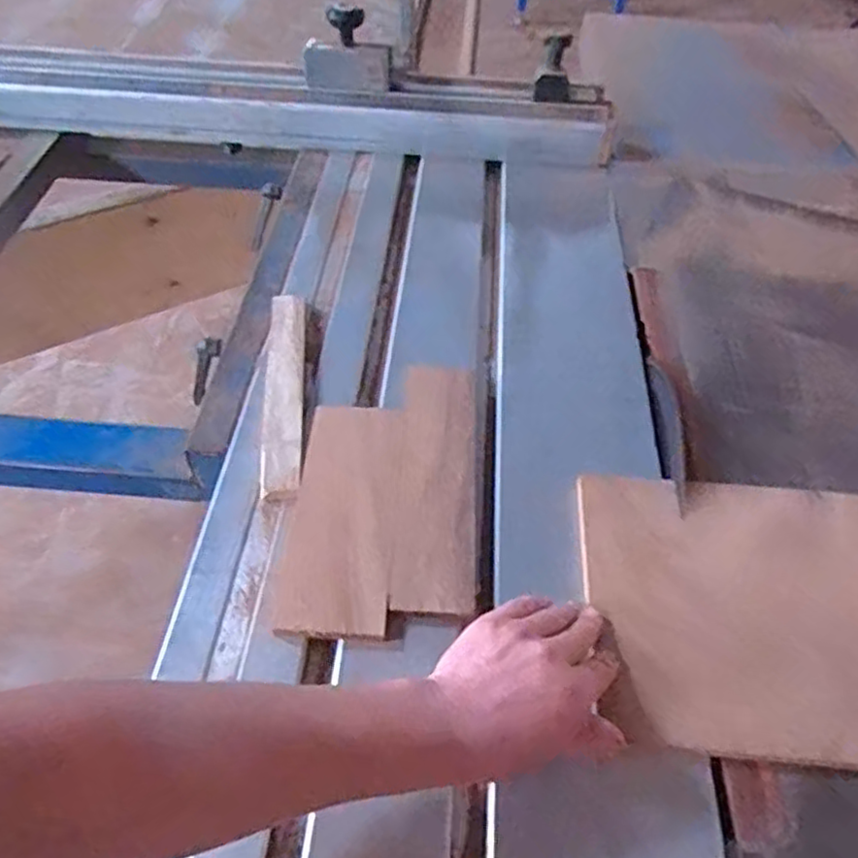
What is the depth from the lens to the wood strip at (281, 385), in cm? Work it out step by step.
Edges: (288, 295), (279, 500)
True size across the line of sight ≈ 18.8 cm
Apparent size = √((288 − 279)² + (500 − 295)²) = 205 px
Focal length ≈ 680 px
Distance = focal length × true size ÷ apparent size = 680 × 18.8 ÷ 205 = 62.4 cm
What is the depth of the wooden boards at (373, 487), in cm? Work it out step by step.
Edges: (414, 367), (412, 613)
True size across the line of sight ≈ 20.5 cm
Apparent size = √((414 − 412)² + (613 − 367)²) = 246 px
Distance = focal length × true size ÷ apparent size = 680 × 20.5 ÷ 246 = 56.7 cm
